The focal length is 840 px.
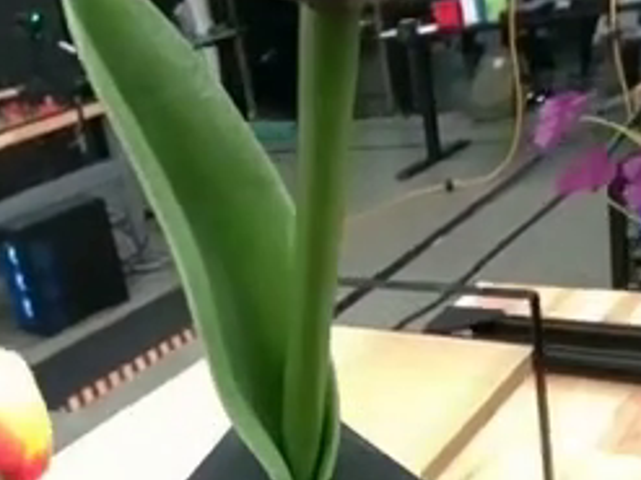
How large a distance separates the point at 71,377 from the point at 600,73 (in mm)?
3174

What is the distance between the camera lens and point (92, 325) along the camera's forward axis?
3.459 m

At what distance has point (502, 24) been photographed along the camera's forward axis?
4292 millimetres

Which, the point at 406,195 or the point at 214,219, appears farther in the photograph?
the point at 406,195

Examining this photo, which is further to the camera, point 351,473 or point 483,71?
point 483,71

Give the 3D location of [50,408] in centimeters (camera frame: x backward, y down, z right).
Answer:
(-277.0, 57.8, -92.8)

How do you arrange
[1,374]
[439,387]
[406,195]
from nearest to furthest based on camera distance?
1. [1,374]
2. [439,387]
3. [406,195]

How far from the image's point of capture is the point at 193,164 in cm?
9.3

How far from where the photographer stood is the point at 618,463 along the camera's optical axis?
620mm

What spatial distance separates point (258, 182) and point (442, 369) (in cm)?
40.4

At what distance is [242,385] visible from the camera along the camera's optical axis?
87 mm

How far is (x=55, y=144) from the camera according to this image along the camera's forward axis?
378.0 cm

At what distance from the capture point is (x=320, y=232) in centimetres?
8.3

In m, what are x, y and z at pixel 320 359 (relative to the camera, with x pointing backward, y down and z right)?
(-0.087, 0.012, 0.000)

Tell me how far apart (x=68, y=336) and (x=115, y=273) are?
388mm

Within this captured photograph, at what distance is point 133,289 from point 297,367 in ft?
12.579

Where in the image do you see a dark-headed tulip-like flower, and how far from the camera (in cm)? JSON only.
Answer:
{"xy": [323, 144], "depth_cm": 7.9}

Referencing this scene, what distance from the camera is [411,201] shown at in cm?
429.0
